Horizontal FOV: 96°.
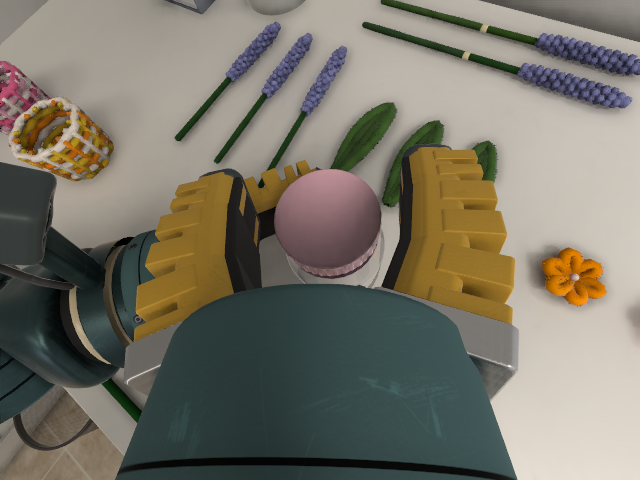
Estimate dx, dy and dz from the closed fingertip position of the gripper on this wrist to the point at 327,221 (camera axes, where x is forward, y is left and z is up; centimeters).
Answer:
(0.7, -0.2, -0.7)

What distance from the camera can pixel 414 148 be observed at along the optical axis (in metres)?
0.10

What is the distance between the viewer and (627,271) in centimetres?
18.6

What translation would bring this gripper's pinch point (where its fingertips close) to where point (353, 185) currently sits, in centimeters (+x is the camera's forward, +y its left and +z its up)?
(1.1, -1.4, 0.9)

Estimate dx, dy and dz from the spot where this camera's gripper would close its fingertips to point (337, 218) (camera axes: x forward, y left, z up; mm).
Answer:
(7, -6, -6)

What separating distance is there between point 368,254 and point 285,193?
47mm

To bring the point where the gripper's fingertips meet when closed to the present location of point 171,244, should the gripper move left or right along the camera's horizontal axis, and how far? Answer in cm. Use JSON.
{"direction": "left", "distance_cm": 4.6}

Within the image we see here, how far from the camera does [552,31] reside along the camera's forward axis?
25.1 centimetres

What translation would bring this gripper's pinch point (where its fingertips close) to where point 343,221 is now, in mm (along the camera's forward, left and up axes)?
(6, -9, -7)

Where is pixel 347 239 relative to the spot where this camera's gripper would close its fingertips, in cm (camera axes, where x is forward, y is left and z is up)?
(0.3, -1.0, -1.5)

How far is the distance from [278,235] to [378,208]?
4.5cm

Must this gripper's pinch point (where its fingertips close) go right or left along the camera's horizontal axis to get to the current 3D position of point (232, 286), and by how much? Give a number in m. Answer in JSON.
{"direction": "left", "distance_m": 0.024}

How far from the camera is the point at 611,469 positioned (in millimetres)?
158

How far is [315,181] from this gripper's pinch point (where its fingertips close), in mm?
19

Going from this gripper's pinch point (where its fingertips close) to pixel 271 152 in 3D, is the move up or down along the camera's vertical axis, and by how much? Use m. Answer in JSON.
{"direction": "up", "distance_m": 0.063}

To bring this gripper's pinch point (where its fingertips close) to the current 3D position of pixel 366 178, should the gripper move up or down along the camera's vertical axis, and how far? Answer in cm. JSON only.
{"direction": "up", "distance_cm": 3.5}

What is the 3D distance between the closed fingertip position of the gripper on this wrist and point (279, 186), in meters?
0.05

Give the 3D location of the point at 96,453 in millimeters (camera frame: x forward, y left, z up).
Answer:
(957, 742, -709)

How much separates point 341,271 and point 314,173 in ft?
0.15

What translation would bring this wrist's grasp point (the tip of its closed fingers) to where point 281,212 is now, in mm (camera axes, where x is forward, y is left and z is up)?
(12, 19, -3)
